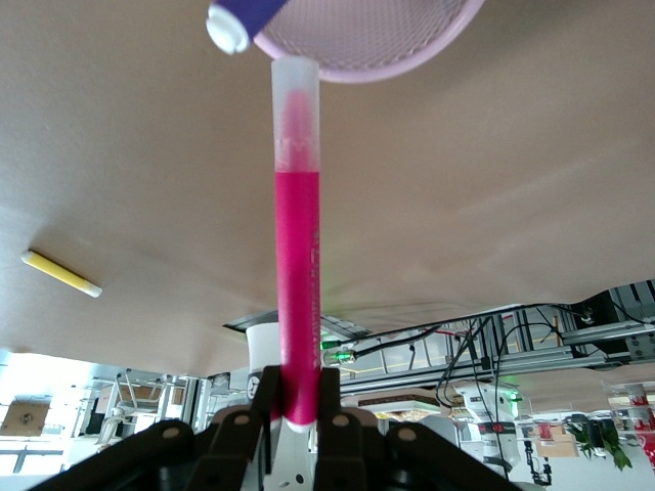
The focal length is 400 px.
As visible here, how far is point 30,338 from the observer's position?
878mm

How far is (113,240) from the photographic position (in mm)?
475

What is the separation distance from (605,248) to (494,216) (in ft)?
0.56

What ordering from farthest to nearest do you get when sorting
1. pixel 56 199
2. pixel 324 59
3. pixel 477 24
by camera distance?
pixel 56 199 → pixel 477 24 → pixel 324 59

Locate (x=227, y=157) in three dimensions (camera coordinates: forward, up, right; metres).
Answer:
(0.341, 0.078, -0.088)

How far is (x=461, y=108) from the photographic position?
0.29 m

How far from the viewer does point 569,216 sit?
0.41m

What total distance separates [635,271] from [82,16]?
0.65m

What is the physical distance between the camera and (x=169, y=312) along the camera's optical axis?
0.71 metres

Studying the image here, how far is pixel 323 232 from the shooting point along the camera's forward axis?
450 millimetres

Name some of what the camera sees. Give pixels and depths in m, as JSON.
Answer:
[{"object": "hot pink pen", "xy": [296, 266], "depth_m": 0.132}, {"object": "dark purple pen", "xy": [244, 17], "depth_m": 0.117}]

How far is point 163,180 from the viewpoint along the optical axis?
0.37m

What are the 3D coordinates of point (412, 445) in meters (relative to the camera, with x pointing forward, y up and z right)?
(0.104, -0.053, 0.022)

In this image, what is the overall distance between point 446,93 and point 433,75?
0.066 ft

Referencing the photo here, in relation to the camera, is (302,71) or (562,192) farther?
(562,192)

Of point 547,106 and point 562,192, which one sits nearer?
point 547,106

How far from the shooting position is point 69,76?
0.27m

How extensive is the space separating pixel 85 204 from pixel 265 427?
1.250 ft
